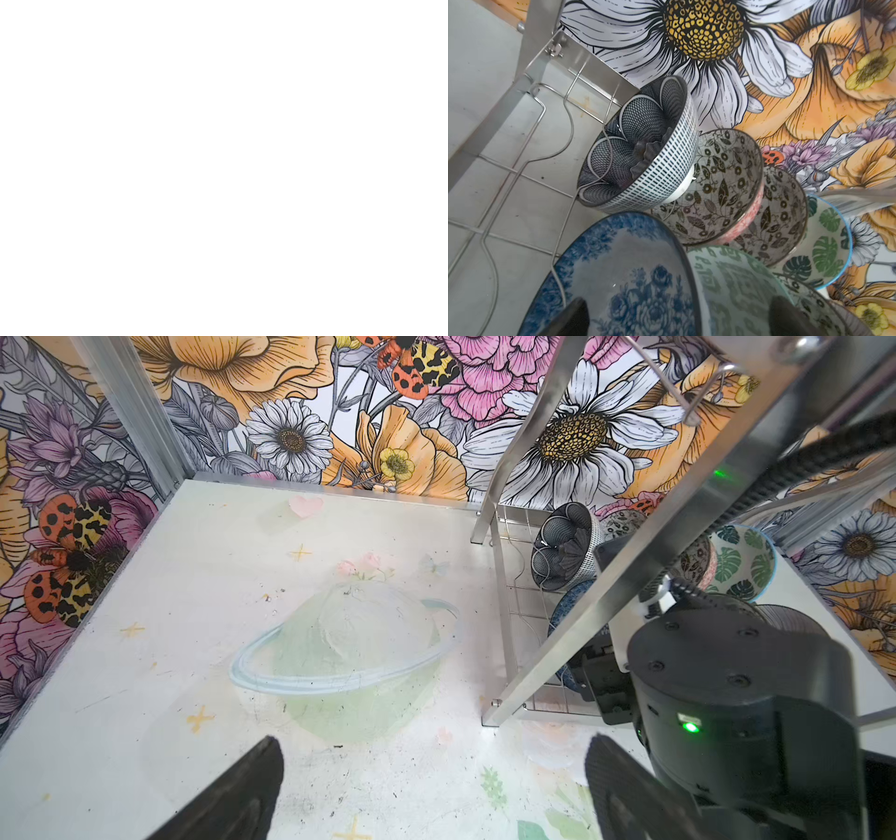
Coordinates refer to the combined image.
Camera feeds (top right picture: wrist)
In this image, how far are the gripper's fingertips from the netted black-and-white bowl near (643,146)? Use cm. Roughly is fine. Approx. 14 cm
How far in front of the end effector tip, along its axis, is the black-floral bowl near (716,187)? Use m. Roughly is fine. Approx. 0.16 m
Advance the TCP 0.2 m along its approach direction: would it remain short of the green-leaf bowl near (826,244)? No
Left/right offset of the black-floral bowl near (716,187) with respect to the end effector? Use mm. 47 mm to the right
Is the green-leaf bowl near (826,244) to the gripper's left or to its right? Right
